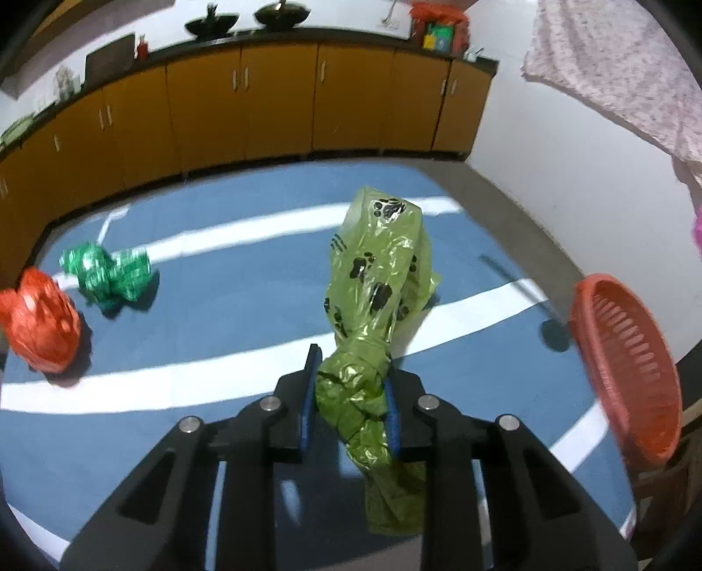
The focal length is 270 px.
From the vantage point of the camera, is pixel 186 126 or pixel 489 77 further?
pixel 489 77

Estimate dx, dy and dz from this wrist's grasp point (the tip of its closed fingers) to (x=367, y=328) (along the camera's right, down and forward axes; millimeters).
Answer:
(7, -18, -23)

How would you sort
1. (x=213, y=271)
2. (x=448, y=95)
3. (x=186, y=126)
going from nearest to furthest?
(x=213, y=271), (x=186, y=126), (x=448, y=95)

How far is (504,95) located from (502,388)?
186.7cm

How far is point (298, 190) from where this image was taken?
271 millimetres

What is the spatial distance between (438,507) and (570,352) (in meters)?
0.203

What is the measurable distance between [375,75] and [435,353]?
58.99 inches

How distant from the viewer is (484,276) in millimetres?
210

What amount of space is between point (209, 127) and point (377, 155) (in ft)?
3.304

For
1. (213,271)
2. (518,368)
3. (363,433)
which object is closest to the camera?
(363,433)

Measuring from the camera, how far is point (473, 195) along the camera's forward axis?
54.38 inches

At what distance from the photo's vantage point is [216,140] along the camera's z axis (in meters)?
1.125

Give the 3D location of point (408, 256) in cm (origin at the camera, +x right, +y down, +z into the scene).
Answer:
(2.7, -1.4, 12.1)

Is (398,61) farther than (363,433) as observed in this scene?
Yes

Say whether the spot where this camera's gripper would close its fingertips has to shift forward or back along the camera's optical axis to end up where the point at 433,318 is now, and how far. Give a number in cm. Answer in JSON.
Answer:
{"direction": "forward", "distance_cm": 4.8}

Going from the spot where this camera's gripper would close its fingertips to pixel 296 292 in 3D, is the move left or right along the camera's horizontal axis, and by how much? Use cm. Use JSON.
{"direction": "left", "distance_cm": 3.6}

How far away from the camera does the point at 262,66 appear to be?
90.6cm

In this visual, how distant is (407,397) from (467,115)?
1.922m

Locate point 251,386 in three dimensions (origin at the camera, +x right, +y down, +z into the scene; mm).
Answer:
(-55, 55, 137)

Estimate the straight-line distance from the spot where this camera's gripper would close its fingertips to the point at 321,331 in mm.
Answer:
39

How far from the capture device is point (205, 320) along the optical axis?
0.161m

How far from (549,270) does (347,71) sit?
55.10 inches

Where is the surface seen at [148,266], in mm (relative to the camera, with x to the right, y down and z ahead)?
(-154, -16, 165)

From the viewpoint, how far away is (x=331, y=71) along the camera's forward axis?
1.033 meters

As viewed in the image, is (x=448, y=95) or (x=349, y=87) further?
(x=448, y=95)

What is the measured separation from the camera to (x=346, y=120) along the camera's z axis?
4.193 ft

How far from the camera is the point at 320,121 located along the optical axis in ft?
4.077
